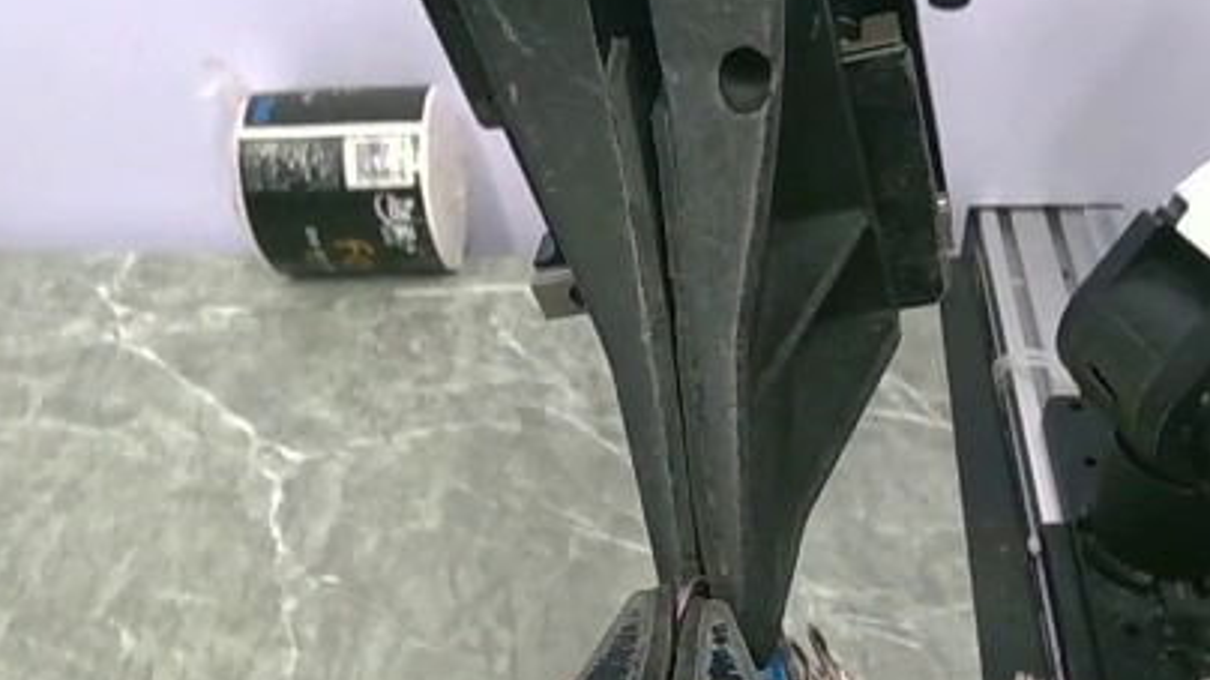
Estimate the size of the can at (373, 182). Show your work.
True size ≈ 11.9 cm
Endpoints: (241, 182), (465, 182)
Size in the image = 465 - 241 = 224 px
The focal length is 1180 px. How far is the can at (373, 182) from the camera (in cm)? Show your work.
Distance from the camera = focal length · true size / size in the image = 1180 · 11.9 / 224 = 62.7 cm
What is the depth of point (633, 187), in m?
0.16
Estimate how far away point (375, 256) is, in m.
0.66
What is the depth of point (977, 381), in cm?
60.9
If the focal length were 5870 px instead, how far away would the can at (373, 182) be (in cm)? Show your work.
Distance from the camera = focal length · true size / size in the image = 5870 · 11.9 / 224 = 311.8 cm
